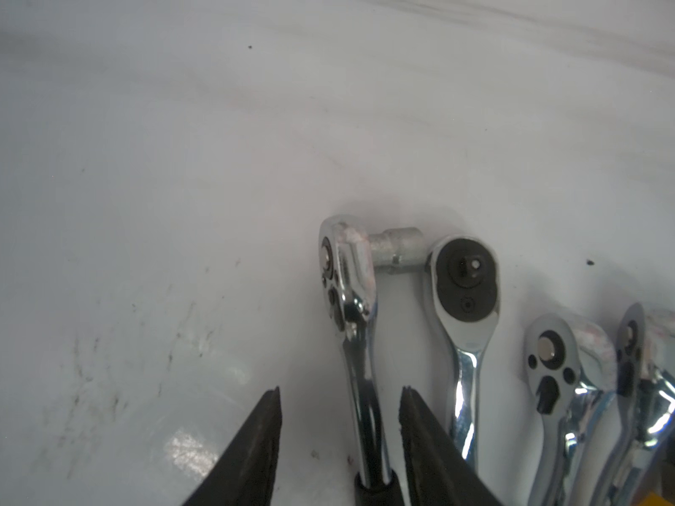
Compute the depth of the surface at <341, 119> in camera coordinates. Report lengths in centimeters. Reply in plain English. Roughly 12.4 cm from the viewpoint.
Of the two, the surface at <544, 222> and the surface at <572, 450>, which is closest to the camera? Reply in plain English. The surface at <572, 450> is closest.
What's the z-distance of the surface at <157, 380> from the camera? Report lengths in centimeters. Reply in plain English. Approximately 10.7 cm.
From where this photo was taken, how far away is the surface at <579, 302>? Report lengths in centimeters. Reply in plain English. 12.3 cm or so.
